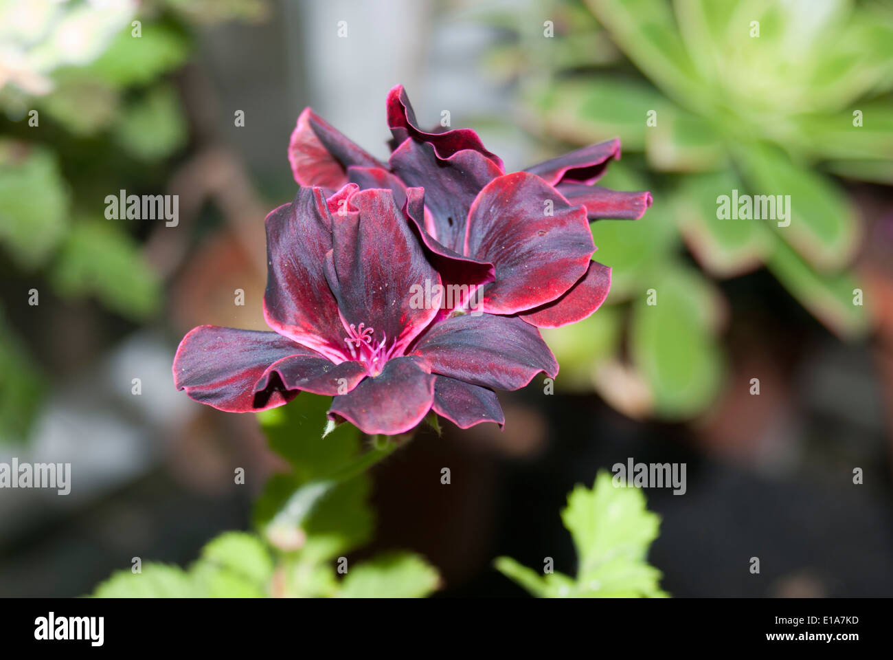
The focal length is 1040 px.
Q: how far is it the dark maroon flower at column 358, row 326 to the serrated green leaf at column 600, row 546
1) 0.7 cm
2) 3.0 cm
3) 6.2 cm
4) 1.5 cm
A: 3) 6.2 cm
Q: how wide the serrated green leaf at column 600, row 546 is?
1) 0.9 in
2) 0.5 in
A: 1) 0.9 in
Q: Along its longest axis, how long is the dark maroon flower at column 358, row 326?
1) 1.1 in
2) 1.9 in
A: 2) 1.9 in
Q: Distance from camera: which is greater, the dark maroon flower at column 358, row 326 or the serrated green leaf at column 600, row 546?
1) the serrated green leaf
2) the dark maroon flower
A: 1) the serrated green leaf
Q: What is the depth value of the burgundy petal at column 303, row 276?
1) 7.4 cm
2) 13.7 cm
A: 2) 13.7 cm
